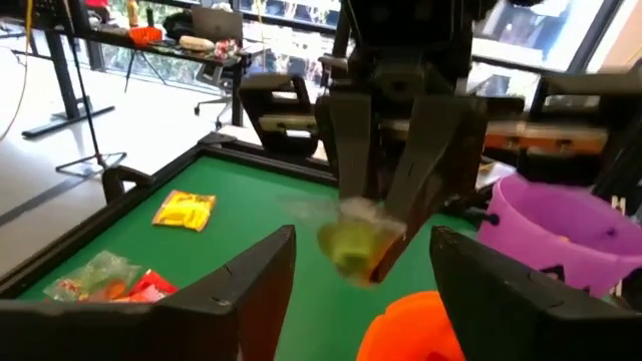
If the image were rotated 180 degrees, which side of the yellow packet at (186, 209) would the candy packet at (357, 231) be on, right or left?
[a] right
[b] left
[b] left
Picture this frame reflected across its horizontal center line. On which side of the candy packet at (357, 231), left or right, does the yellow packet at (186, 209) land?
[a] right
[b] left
[b] left
